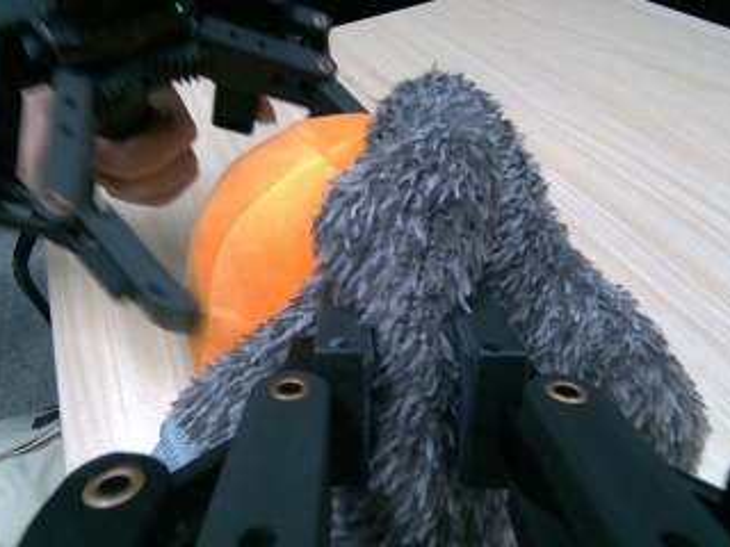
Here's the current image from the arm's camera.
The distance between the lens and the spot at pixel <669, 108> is 37.8 centimetres.
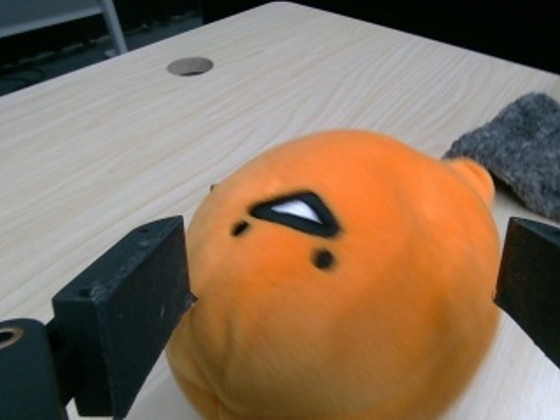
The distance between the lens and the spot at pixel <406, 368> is 10.3 centimetres.
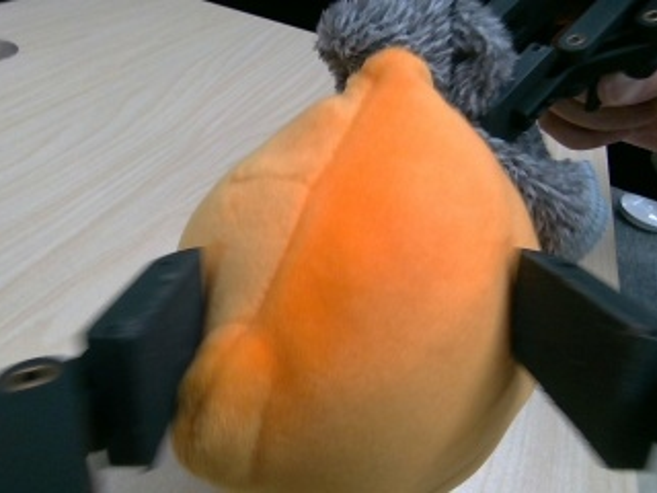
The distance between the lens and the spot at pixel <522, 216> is 10.3 centimetres.
